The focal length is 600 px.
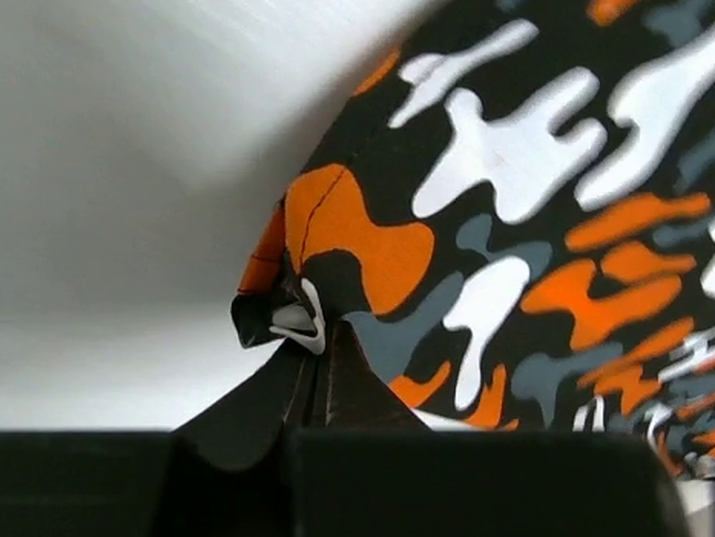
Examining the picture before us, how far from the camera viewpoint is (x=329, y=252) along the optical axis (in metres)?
0.14

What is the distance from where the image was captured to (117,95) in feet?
0.33

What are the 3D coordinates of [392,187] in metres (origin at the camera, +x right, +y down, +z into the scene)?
(0.008, -0.018, 0.137)

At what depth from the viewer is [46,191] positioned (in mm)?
111

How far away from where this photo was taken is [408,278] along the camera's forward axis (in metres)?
0.16

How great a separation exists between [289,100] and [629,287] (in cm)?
15.0

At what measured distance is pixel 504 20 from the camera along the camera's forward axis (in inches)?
4.46

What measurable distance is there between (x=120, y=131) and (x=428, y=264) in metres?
0.09

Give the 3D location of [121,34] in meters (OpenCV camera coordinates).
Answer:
(-0.037, -0.037, 0.093)

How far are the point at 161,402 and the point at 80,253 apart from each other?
0.07 m

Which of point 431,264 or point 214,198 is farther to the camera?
point 431,264

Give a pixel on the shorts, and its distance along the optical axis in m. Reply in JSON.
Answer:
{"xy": [588, 184], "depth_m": 0.160}

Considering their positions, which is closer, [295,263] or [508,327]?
[295,263]

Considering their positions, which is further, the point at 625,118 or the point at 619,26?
the point at 625,118

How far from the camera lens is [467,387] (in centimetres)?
21.9

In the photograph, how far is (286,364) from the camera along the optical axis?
11.0 centimetres

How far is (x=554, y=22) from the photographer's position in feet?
0.39
